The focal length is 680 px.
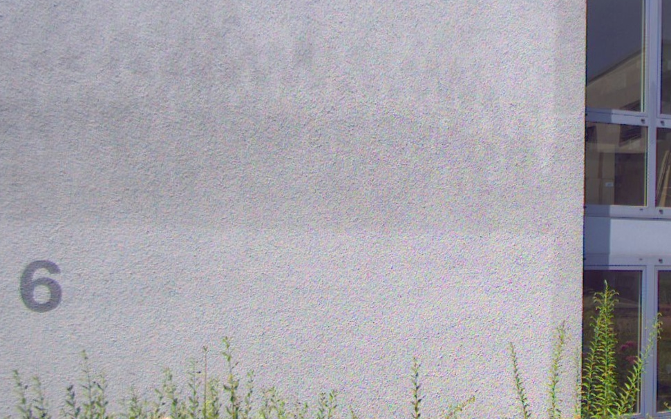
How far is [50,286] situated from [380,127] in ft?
9.94

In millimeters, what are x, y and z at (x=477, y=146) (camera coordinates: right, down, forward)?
(1391, -598, 6586)

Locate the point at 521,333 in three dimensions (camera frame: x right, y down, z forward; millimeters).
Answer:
(1850, 1182, 6546)

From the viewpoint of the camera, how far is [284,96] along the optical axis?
249 inches

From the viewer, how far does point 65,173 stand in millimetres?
5948

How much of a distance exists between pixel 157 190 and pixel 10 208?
108cm

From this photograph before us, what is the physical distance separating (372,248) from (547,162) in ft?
6.57

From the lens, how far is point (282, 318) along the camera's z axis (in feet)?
20.3

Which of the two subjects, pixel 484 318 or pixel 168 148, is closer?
pixel 168 148

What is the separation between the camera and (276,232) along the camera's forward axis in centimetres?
624

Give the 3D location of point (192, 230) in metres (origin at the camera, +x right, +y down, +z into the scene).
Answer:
(-1.19, 0.19, 6.11)

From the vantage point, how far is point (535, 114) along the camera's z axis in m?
6.71

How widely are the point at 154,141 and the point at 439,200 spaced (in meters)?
2.53

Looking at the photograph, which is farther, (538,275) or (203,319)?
(538,275)

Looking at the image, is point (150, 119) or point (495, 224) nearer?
point (150, 119)

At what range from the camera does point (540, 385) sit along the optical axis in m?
6.55

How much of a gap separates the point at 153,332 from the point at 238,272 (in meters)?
0.83

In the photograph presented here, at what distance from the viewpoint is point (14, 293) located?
5.85 meters

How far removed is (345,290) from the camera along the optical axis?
629 cm

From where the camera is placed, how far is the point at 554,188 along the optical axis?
6.73 metres

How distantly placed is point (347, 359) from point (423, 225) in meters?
1.40
